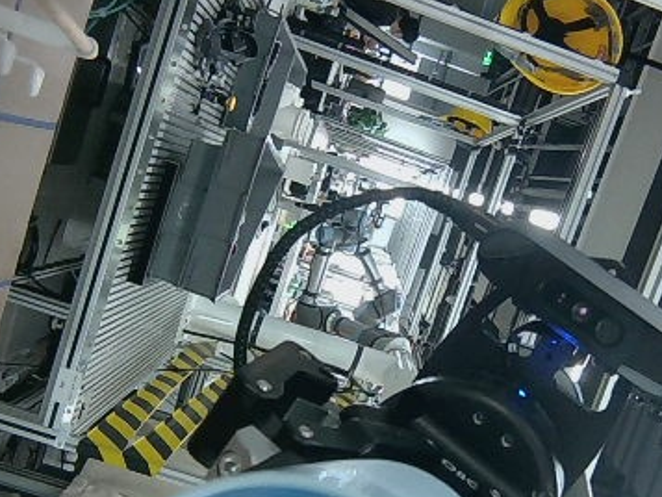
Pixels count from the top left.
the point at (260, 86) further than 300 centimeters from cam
no
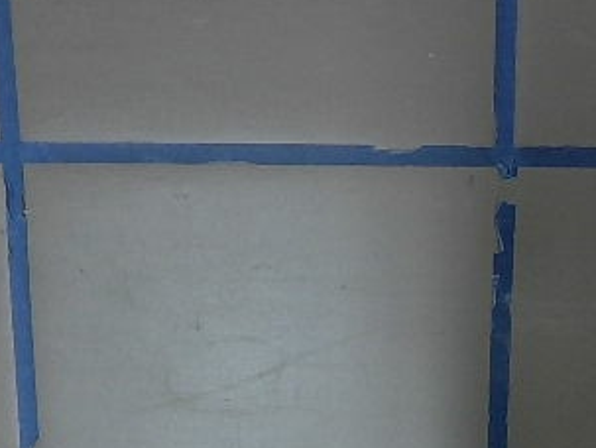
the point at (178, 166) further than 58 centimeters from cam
no
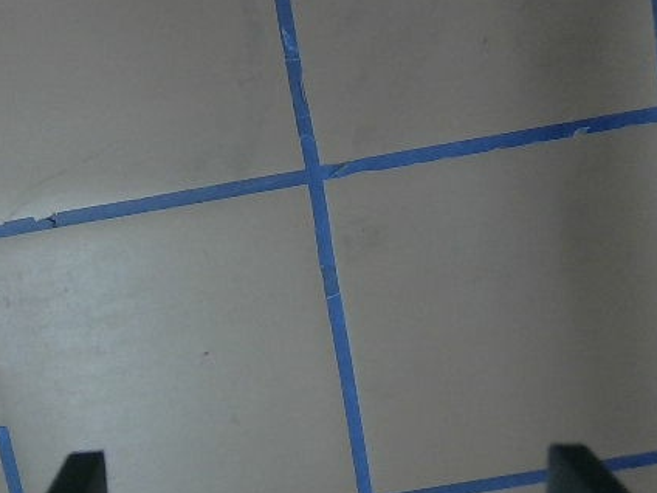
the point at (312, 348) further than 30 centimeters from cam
yes
